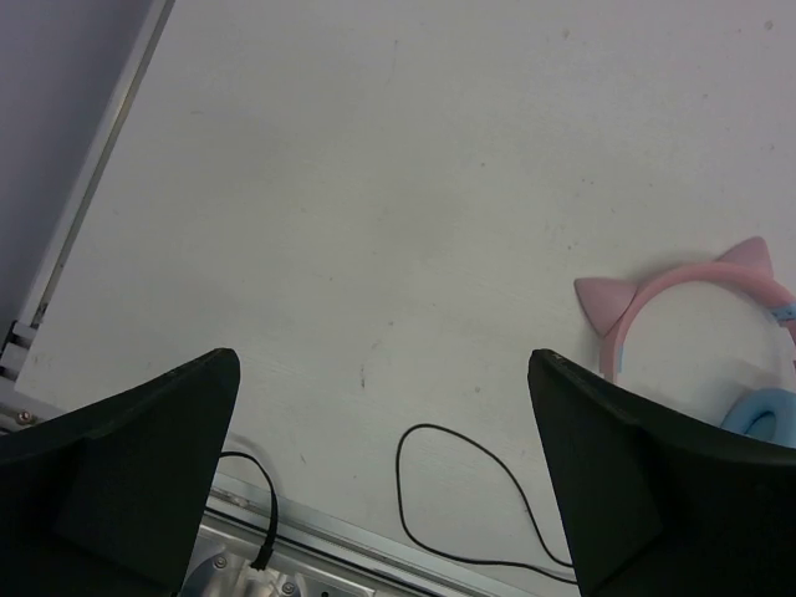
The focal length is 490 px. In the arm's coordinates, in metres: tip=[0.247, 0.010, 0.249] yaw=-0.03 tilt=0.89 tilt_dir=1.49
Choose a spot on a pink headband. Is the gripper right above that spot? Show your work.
Pink headband: pixel (612, 304)
Going straight down, the gripper lands at: (377, 325)
Error right in the picture ≈ 0.199 m
Error up in the picture ≈ 0.016 m
Picture right, in the arm's axes = (cos(yaw), sin(yaw)) = (cos(-0.03), sin(-0.03)) = (1.000, -0.030)
Picture up, in the arm's axes = (-sin(yaw), cos(yaw)) = (0.030, 1.000)
Move = error right × picture right + error up × picture up = 0.199 × (1.000, -0.030) + 0.016 × (0.030, 1.000) = (0.199, 0.010) m
New position = tip + move = (0.247, 0.010) + (0.199, 0.010) = (0.446, 0.020) m
Length of the move = √(0.199² + 0.010²) = 0.199 m
Lined up (within 0.02 m)? 0.199 ≥ 0.02, so no
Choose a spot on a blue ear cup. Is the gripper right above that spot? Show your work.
Blue ear cup: pixel (764, 416)
Going straight down, the gripper lands at: (377, 325)
Error right in the picture ≈ 0.312 m
Error up in the picture ≈ -0.076 m
Picture right, in the arm's axes = (cos(yaw), sin(yaw)) = (cos(-0.03), sin(-0.03)) = (1.000, -0.030)
Picture up, in the arm's axes = (-sin(yaw), cos(yaw)) = (0.030, 1.000)
Move = error right × picture right + error up × picture up = 0.312 × (1.000, -0.030) + (-0.076) × (0.030, 1.000) = (0.310, -0.085) m
New position = tip + move = (0.247, 0.010) + (0.310, -0.085) = (0.557, -0.075) m
Length of the move = √(0.310² + (-0.085)²) = 0.321 m
Lined up (within 0.02 m)? 0.321 ≥ 0.02, so no
